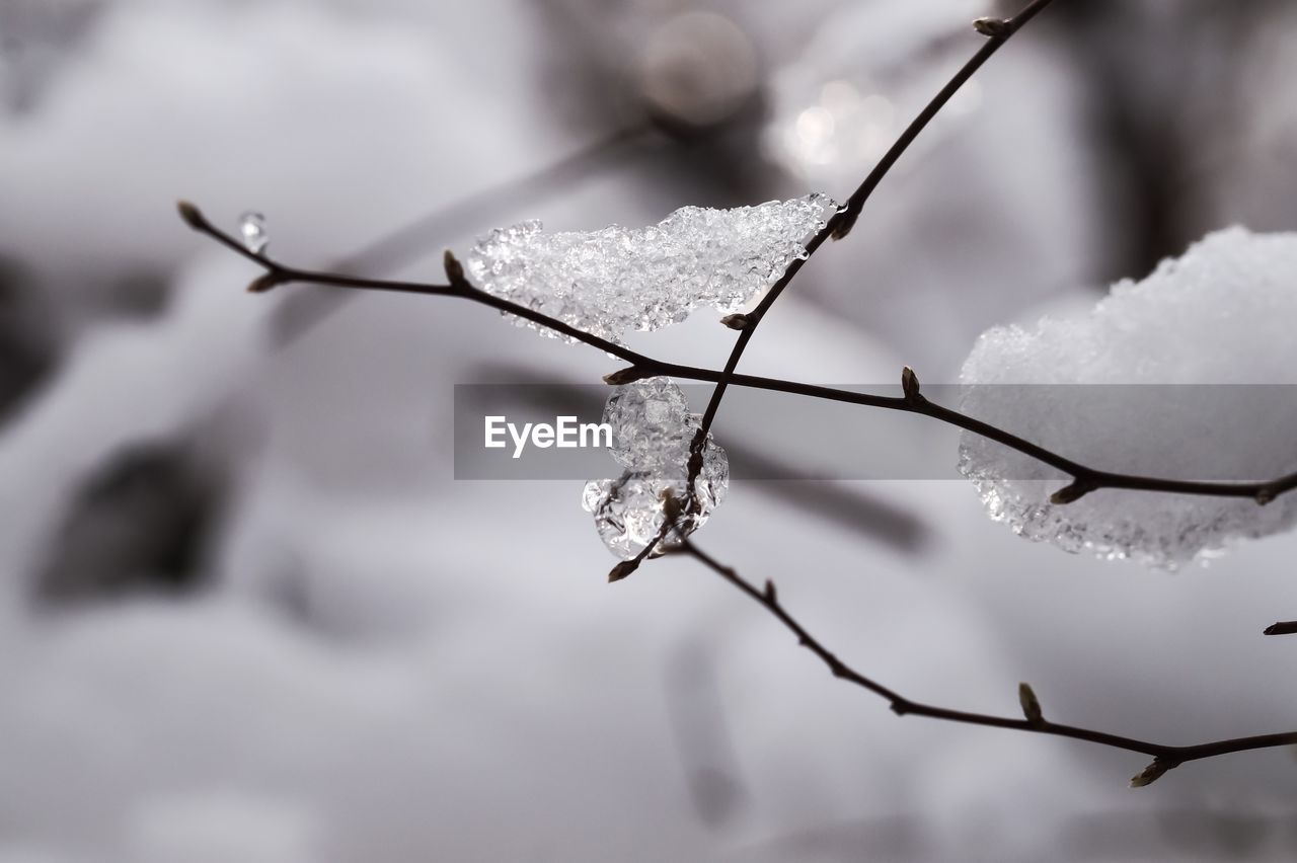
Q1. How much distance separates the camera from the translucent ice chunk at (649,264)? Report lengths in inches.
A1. Approximately 6.0 inches.

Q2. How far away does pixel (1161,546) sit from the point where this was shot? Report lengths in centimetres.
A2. Approximately 14.3 centimetres.

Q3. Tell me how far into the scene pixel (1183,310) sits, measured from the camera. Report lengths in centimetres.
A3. Approximately 14.7 centimetres.

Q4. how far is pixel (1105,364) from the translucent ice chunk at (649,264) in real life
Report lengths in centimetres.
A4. Approximately 6.8 centimetres.

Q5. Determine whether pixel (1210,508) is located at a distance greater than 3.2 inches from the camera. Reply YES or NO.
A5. YES.

